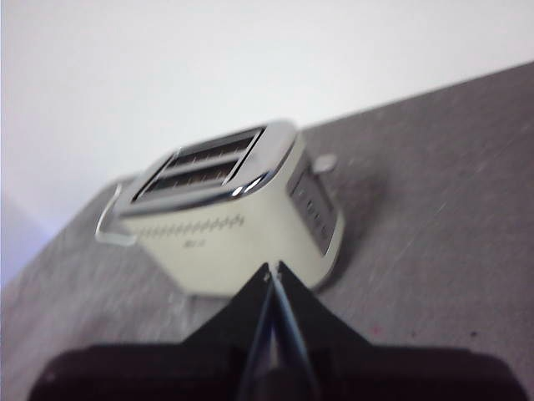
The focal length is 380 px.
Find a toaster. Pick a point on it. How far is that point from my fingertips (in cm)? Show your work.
Where the fingertips would meet: at (276, 289), depth ≈ 12.3 cm
Toaster: at (234, 202), depth ≈ 37.1 cm
Ahead = object depth − fingertip depth = 37.1 − 12.3 = 24.8 cm
Right of the fingertips ≈ -3.9 cm
Down from the fingertips ≈ -2.6 cm
Distance = √(ahead² + right² + down²) = √(24.8² + (-3.9)² + (-2.6)²) = 25.2 cm
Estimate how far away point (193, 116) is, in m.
0.916
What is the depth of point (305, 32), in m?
0.713
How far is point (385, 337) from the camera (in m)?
0.378
